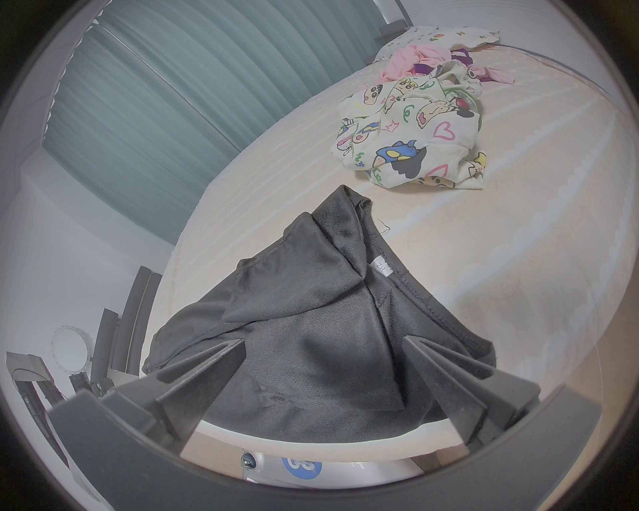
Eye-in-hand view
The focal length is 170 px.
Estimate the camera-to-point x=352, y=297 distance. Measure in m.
~0.128 m
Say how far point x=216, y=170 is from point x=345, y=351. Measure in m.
~1.921 m
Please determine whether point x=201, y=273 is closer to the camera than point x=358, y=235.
No
